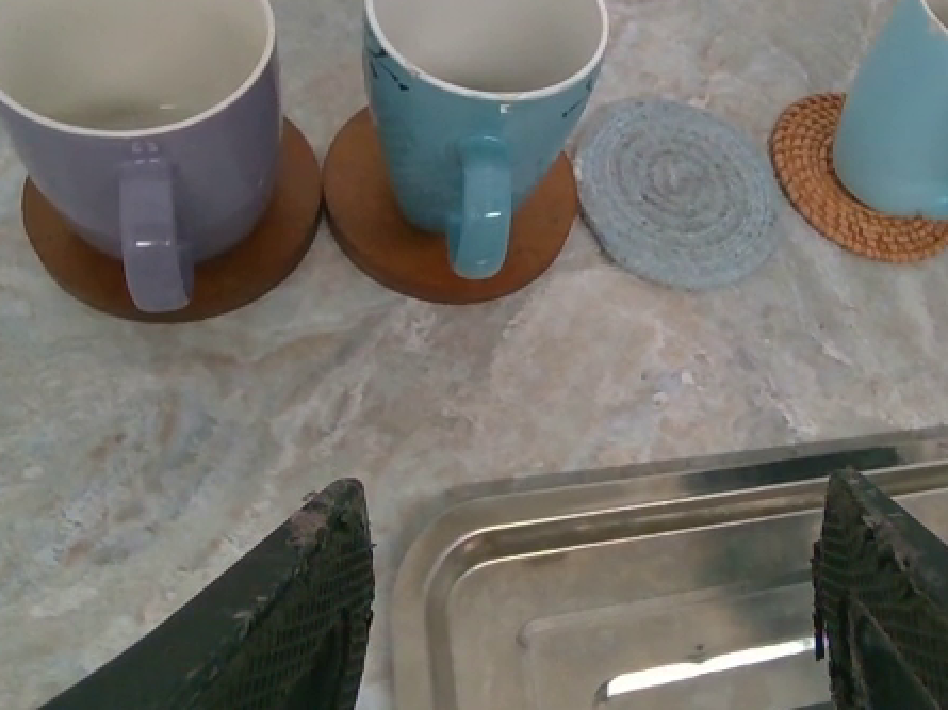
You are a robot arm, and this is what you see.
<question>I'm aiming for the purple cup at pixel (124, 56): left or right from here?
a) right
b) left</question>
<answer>b)</answer>
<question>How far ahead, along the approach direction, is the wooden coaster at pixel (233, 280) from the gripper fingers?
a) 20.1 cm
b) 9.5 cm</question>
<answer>a)</answer>
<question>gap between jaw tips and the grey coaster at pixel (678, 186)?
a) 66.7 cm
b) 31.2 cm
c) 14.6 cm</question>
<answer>b)</answer>
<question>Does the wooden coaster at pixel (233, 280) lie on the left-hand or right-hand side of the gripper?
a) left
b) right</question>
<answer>a)</answer>
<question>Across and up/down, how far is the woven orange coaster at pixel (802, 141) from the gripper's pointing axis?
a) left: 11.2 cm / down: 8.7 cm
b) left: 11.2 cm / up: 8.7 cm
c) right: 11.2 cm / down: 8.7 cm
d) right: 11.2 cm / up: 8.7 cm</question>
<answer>c)</answer>
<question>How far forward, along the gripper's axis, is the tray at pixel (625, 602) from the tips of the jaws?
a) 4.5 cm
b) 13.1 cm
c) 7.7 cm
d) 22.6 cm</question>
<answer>b)</answer>
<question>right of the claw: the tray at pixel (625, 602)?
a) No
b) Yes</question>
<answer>b)</answer>
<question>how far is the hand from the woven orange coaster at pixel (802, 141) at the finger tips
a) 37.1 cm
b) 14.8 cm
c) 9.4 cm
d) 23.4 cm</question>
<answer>a)</answer>
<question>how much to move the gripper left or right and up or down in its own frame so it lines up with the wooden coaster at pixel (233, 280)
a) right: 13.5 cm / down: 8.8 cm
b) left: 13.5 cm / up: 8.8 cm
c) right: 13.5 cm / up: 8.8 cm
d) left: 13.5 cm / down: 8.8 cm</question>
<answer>d)</answer>
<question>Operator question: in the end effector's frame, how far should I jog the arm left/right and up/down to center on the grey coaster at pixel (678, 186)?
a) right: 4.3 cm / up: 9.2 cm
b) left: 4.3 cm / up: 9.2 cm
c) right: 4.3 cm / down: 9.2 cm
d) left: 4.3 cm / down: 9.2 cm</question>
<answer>c)</answer>
